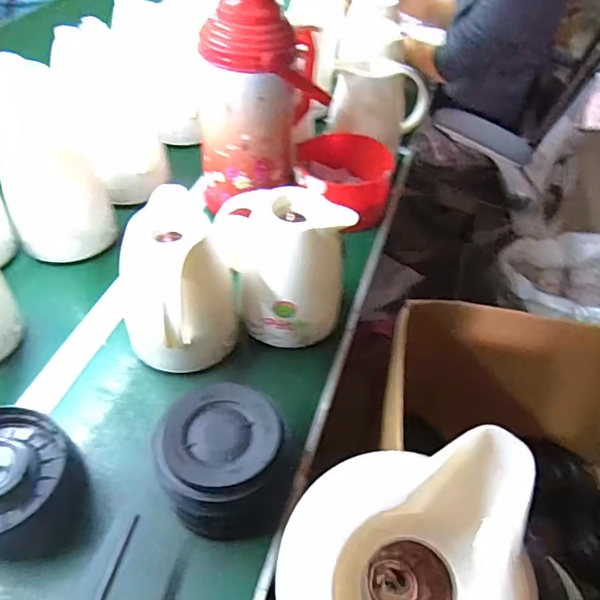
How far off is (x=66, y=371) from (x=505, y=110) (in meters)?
1.24

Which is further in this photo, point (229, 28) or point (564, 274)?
point (564, 274)

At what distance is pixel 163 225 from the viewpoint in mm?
640

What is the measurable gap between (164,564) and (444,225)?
57.49 inches

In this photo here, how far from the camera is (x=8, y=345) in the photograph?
2.289 feet

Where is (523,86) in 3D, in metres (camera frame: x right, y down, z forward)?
(0.578, -0.552, 1.376)

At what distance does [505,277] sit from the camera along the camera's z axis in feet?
4.48

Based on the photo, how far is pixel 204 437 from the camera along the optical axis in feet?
1.82

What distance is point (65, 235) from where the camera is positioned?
31.25 inches

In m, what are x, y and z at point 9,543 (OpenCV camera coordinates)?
(-0.291, 0.244, 0.533)

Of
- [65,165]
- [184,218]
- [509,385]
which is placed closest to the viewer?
[184,218]

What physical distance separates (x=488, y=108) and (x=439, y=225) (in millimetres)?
457

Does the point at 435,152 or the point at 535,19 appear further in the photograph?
the point at 435,152

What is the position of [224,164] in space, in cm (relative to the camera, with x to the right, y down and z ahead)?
(-12.4, -22.2, 87.2)

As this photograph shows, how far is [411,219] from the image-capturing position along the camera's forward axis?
1.74 m

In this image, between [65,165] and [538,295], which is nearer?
[65,165]

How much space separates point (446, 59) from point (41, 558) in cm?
133.0

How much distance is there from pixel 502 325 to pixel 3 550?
847mm

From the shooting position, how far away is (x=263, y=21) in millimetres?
757

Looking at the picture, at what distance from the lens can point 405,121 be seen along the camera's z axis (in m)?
1.05

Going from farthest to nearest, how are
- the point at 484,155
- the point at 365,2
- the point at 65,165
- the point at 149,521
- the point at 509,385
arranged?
1. the point at 484,155
2. the point at 365,2
3. the point at 509,385
4. the point at 65,165
5. the point at 149,521

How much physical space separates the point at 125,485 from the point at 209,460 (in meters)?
0.12

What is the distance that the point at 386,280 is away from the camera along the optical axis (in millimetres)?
1269
